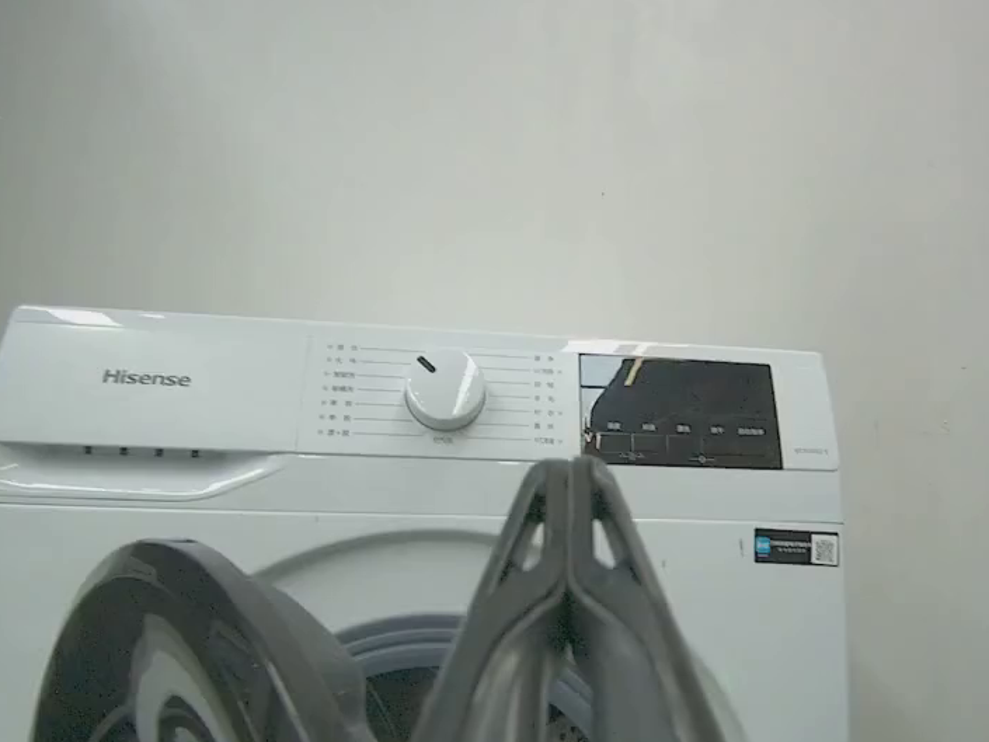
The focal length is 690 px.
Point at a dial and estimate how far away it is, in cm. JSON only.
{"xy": [445, 389], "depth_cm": 48.7}
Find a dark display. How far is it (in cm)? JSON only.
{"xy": [682, 413], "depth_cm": 51.4}
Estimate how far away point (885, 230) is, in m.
1.127
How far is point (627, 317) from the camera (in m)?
1.061
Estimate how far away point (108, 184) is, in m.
0.980
